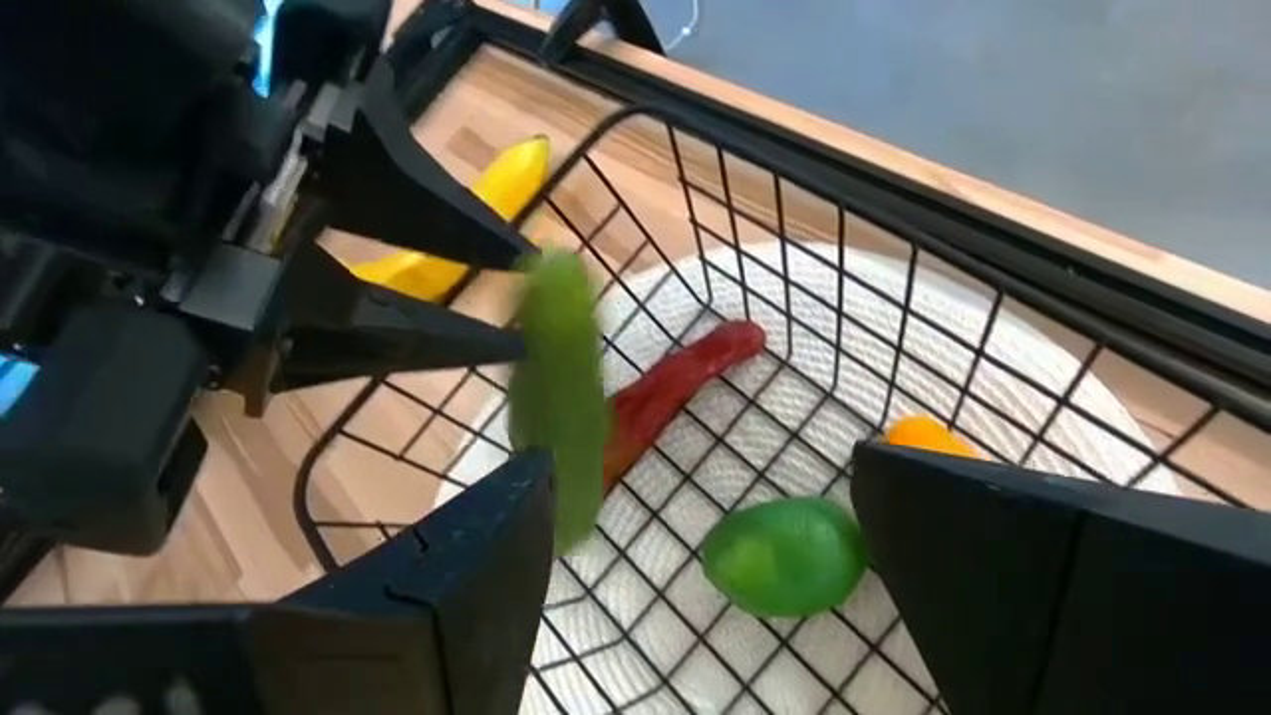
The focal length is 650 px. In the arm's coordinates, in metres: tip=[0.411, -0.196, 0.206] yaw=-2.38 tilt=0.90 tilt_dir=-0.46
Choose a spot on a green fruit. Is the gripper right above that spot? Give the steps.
Green fruit: at (783, 549)
Going straight down, the gripper lands at: (853, 590)
Offset right in the picture ~ -0.023 m
Offset up in the picture ~ 0.015 m
Picture right, in the arm's axes = (cos(yaw), sin(yaw)) = (cos(-2.38), sin(-2.38)) = (-0.724, -0.690)
Picture up, in the arm's axes = (-sin(yaw), cos(yaw)) = (0.690, -0.724)
Move = offset right * picture right + offset up * picture up = -0.023 * (-0.724, -0.690) + 0.015 * (0.690, -0.724) = (0.027, 0.005) m
Target = tip + move = (0.411, -0.196) + (0.027, 0.005) = (0.438, -0.191) m
Length of the move = sqrt(0.027**2 + 0.005**2) = 0.027 m
Lined up (within 0.02 m)? 0.027 >= 0.02, so no
